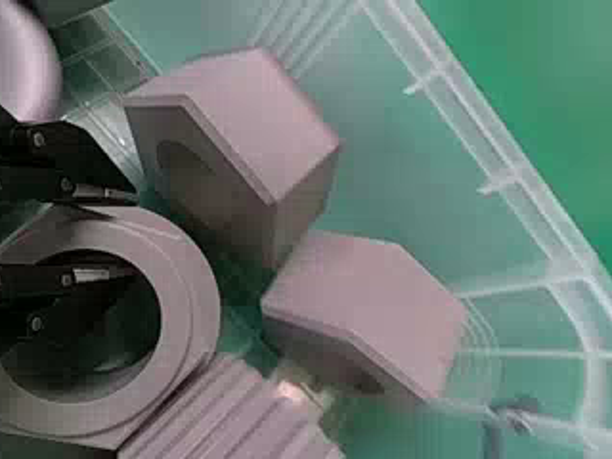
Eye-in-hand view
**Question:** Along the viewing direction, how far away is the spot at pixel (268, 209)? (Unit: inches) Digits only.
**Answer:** 6.3

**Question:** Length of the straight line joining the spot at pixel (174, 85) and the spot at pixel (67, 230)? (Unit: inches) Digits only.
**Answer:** 2.6

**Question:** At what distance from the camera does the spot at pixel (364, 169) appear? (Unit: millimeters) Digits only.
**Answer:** 192

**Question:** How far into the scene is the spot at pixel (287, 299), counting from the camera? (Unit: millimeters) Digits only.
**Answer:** 184

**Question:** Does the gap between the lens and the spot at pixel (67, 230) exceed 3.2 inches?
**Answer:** Yes.

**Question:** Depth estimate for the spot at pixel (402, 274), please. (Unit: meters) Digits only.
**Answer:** 0.180

